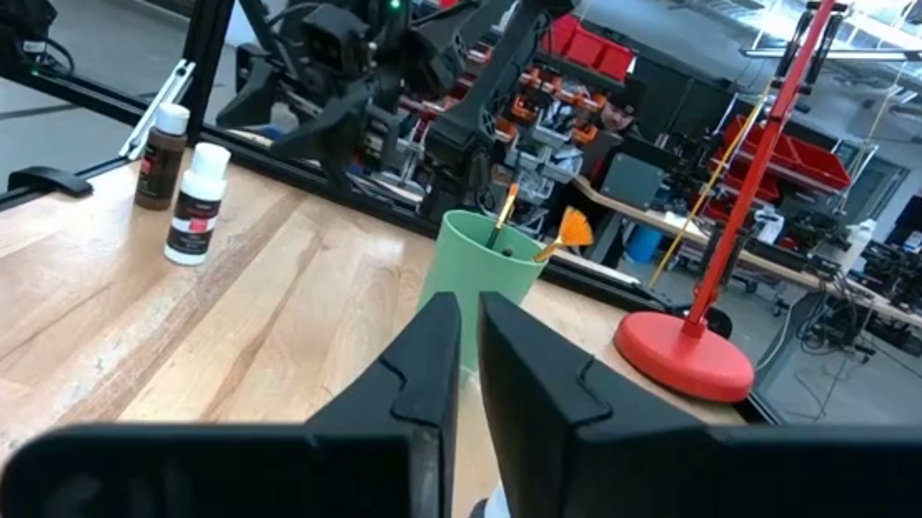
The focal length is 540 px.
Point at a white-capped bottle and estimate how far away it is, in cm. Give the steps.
Location: (202, 192)
Edges: (183, 264), (213, 145)
Size in the image = √((213 - 183)² + (264 - 145)²) = 123 px
Actual size ≈ 10.3 cm
Depth = focal length · actual size / size in the image = 540 · 10.3 / 123 = 45.2 cm
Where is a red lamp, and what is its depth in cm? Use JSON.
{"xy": [686, 358], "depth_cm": 57.5}
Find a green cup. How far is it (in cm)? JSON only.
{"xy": [471, 268], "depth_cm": 38.8}
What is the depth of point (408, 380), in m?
0.07
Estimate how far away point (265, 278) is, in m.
0.47
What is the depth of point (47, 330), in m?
0.33
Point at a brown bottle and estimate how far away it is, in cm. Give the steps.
Location: (165, 145)
Edges: (150, 209), (174, 105)
Size in the image = √((174 - 150)² + (209 - 105)²) = 107 px
Actual size ≈ 10.1 cm
Depth = focal length · actual size / size in the image = 540 · 10.1 / 107 = 51.0 cm
